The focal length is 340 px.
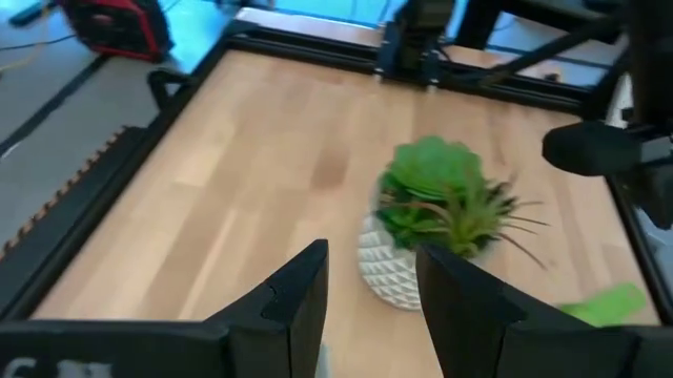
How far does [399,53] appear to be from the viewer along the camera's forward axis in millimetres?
645

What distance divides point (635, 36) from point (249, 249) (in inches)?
16.77

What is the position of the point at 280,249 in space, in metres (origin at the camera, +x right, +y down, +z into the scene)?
(-0.075, 0.073, 0.432)

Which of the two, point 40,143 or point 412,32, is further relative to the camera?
point 40,143

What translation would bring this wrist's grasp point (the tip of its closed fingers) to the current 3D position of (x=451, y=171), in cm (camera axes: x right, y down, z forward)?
(9.5, -3.8, 21.0)

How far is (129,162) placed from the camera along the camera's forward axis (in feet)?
1.56

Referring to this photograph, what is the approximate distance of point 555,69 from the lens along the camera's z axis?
733 millimetres

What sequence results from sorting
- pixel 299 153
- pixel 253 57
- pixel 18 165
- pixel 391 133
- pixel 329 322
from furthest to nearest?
pixel 18 165, pixel 253 57, pixel 391 133, pixel 299 153, pixel 329 322

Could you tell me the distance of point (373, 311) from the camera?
15.54 inches

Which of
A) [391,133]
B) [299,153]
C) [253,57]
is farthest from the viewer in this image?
[253,57]

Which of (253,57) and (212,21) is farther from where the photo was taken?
(212,21)

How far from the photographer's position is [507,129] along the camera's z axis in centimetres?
62.2

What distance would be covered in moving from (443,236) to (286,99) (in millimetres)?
418

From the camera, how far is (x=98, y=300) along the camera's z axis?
14.62 inches

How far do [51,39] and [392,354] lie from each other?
2.77 m

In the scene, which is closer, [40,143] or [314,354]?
[314,354]

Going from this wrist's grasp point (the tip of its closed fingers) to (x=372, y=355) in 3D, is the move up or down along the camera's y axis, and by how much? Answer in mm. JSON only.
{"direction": "down", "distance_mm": 157}

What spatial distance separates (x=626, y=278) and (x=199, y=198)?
0.59 m

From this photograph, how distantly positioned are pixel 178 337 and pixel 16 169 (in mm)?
2018

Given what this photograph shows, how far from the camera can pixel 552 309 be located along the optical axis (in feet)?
0.21

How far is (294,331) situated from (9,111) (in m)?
2.35

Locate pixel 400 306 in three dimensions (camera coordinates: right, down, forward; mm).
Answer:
(69, 130, 386)

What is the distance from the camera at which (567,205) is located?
52.5 cm

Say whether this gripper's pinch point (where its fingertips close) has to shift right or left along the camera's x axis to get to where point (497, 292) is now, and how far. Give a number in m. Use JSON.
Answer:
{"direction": "right", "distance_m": 0.023}

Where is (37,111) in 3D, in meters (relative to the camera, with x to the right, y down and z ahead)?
(-1.531, -0.409, 1.706)

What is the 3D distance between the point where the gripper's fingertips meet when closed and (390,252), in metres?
0.21

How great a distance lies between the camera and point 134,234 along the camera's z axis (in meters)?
0.42
